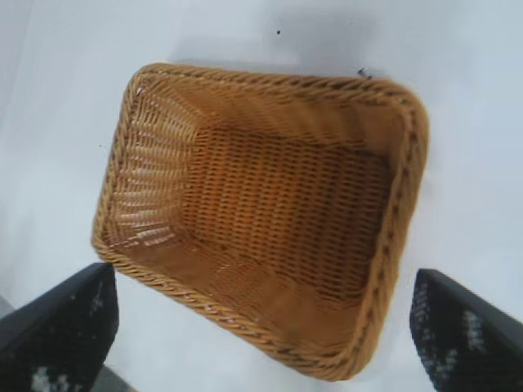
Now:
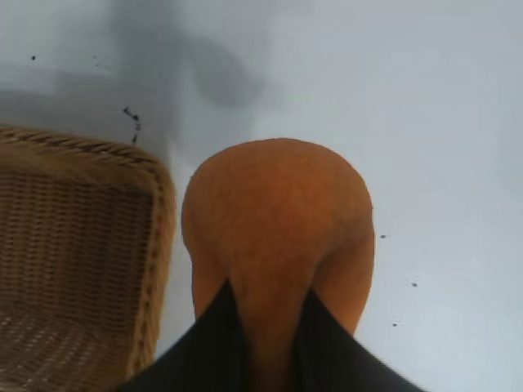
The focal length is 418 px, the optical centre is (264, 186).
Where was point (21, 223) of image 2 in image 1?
[254, 180]
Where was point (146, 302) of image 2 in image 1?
[386, 247]
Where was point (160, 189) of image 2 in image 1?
[413, 122]
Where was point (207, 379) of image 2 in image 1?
on the gripper
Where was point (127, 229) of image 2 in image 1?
[352, 191]
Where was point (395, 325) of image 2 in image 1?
out of view
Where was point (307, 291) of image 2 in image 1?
on the gripper
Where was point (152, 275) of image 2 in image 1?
[396, 217]
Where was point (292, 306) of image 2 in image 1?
on the gripper
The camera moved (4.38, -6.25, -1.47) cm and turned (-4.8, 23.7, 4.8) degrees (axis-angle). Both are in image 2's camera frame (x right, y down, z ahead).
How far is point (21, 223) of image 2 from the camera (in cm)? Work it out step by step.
In image 1: (254, 180)
Lens distortion: small
With the camera's turn undone = (254, 180) rotated by (4.8, -23.7, -4.8) degrees = (66, 151)
Parallax in y = 151 − 223 = -72 px
Pixels from centre = 151 − 186 = -35 px
Depth = (focal length × move down − pixels from centre × move ahead) / parallax = (418 × (-6.25) − (-35) × (-1.47)) / (-72) = (-2612.5 − 51.45) / (-72) = -2663.95 / (-72) = 37.0 cm
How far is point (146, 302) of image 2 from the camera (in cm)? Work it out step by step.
In image 1: (386, 247)
Lens distortion: small
With the camera's turn undone = (386, 247) rotated by (4.8, -23.7, -4.8) degrees = (212, 207)
Parallax in y = 207 − 302 = -95 px
Pixels from centre = 207 − 186 = 21 px
Depth = (focal length × move down − pixels from centre × move ahead) / parallax = (418 × (-6.25) − 21 × (-1.47)) / (-95) = (-2612.5 − (-30.87)) / (-95) = -2581.63 / (-95) = 27.2 cm
